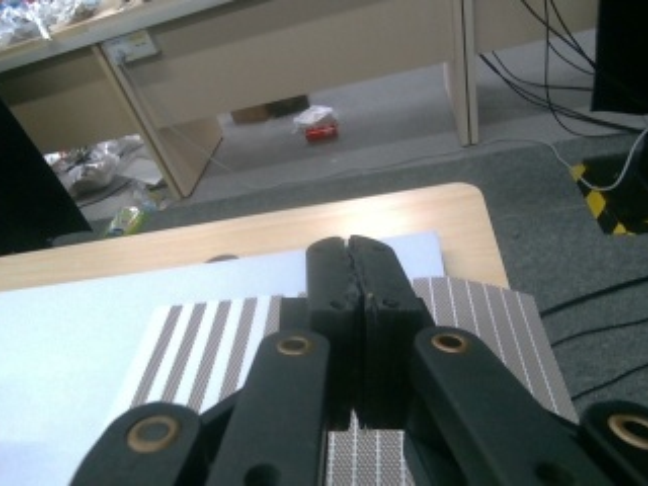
Input: Tell me the distance from the viewpoint to the spot at pixel (634, 55).
Output: Approx. 1.122m
Input: Tell me the distance from the viewpoint to the spot at pixel (604, 280).
Output: Approx. 1.075m
Input: Tell me the distance from the viewpoint to the mat near (201, 343).
Output: Approx. 0.326m
Input: Tell me the distance from the viewpoint to the spot at pixel (574, 272).
Output: Approx. 1.114m
Input: Tell me the distance from the viewpoint to the spot at pixel (594, 304).
Output: Approx. 1.032m
Input: Tell me the distance from the viewpoint to the spot at pixel (444, 233).
Output: Approx. 0.380m
Input: depth check: the spot at pixel (207, 195) vs the spot at pixel (312, 377), which is farther
Output: The spot at pixel (207, 195)
Input: How far is the spot at pixel (312, 377) to the mat near (201, 343)?
Output: Approx. 0.284m
